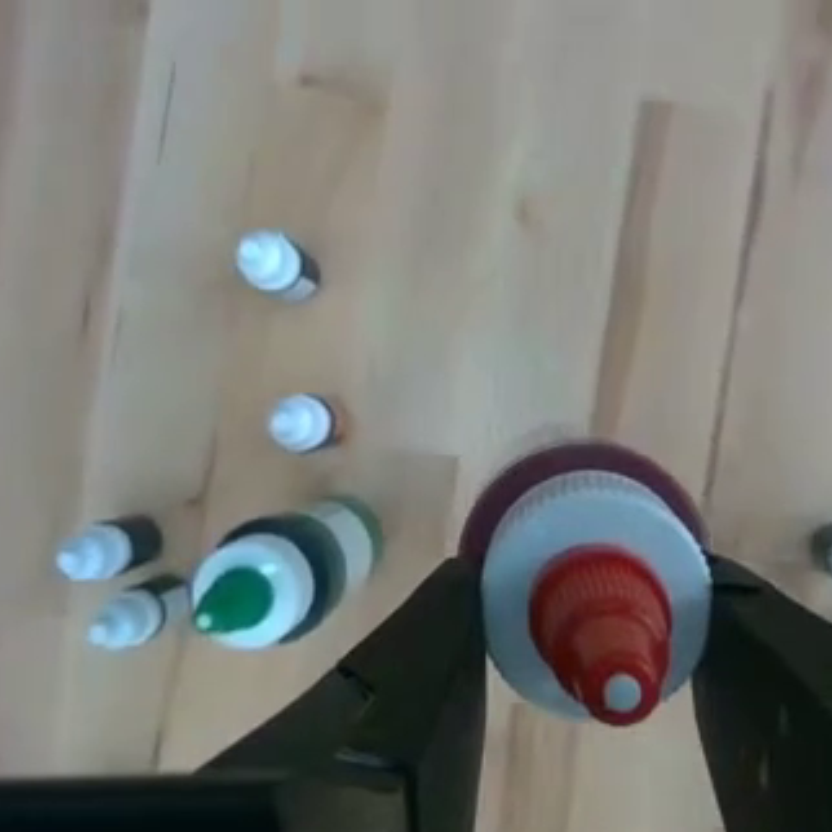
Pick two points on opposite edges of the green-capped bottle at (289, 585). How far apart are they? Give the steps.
Actual size ~ 3.2 cm
Edges: (271, 517), (303, 634)
Apparent size = sqrt((303 - 271)**2 + (634 - 517)**2) = 121 px
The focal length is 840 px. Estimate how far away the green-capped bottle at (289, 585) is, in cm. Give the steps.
Distance = focal length * actual size / apparent size = 840 * 3.2 / 121 = 22.2 cm
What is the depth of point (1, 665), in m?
0.30
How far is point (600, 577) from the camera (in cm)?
8.7
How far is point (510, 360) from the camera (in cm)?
29.9
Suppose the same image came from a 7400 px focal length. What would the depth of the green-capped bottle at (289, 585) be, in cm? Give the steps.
Distance = focal length * actual size / apparent size = 7400 * 3.2 / 121 = 195.7 cm
